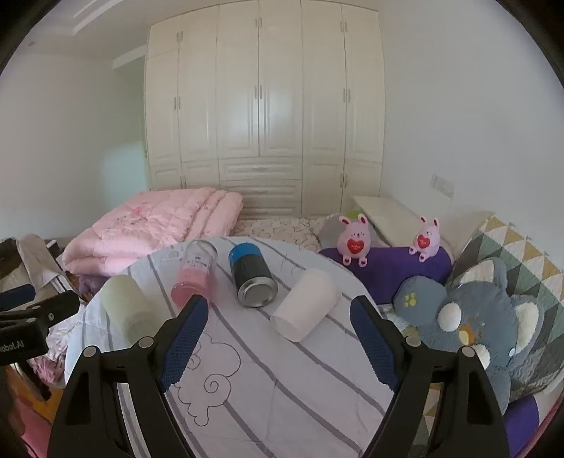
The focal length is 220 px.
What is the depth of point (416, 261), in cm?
67.3
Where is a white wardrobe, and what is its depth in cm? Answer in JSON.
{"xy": [265, 96], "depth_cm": 159.4}
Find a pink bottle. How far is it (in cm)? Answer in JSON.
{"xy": [200, 258], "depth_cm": 35.4}
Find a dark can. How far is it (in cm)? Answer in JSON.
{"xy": [257, 288], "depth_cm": 31.8}
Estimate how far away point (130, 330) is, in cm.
22.9
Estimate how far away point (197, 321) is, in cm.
9.7
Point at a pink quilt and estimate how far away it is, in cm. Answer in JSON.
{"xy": [155, 220], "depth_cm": 106.5}
